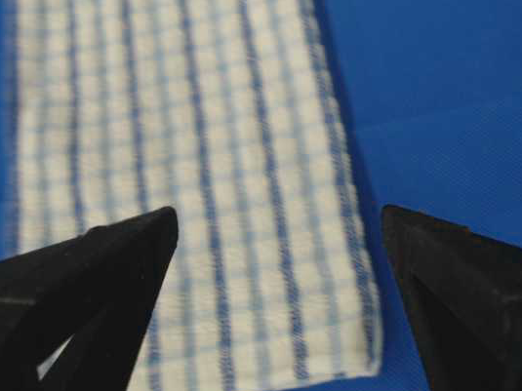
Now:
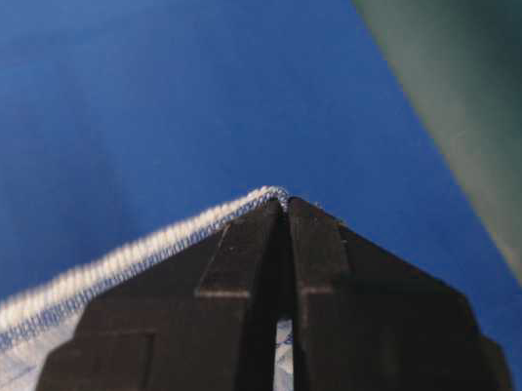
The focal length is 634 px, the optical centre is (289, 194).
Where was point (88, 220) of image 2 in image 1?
out of view
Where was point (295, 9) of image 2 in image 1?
out of view
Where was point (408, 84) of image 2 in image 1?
out of view
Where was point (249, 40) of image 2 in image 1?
out of view
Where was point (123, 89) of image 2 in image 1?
out of view
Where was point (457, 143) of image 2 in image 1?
out of view
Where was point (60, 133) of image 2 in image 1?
out of view
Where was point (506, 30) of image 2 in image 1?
out of view
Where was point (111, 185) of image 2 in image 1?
out of view
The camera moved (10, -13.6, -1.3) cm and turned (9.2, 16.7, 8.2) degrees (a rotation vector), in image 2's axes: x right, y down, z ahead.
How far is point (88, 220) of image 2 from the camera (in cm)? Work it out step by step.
In image 1: out of view, so can't triangulate
Depth ≈ 34.8 cm
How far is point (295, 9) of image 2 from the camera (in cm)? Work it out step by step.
In image 1: out of view, so can't triangulate
Depth ≈ 44.1 cm
